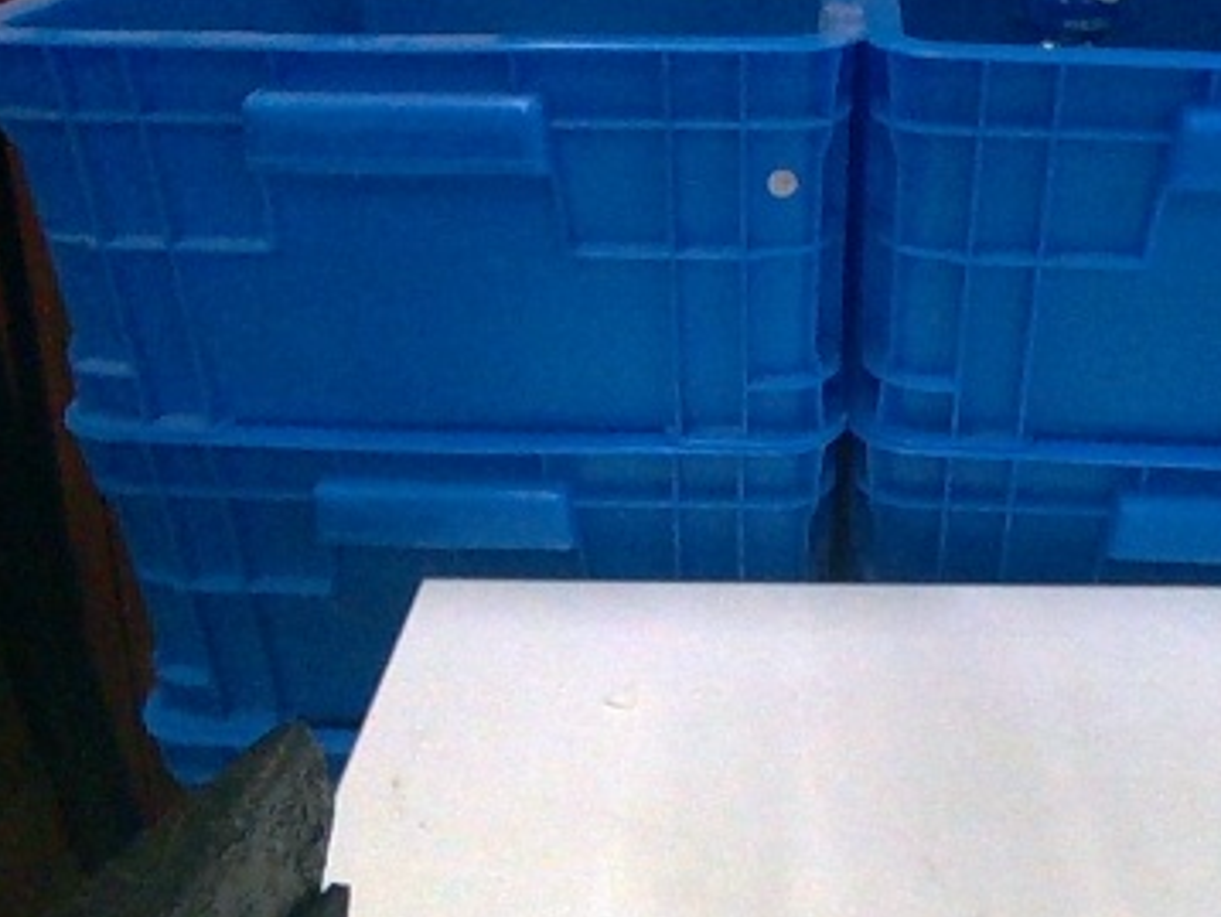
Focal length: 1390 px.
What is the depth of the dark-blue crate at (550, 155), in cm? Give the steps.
Actual size ~ 28.9 cm
Endpoints: (19, 145), (844, 162)
Size in pixels = sqrt((844 - 19)**2 + (162 - 145)**2) = 825 px
Depth = focal length * actual size / size in pixels = 1390 * 28.9 / 825 = 48.7 cm
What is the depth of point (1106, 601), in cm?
54.3
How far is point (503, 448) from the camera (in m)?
0.533
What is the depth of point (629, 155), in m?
0.479
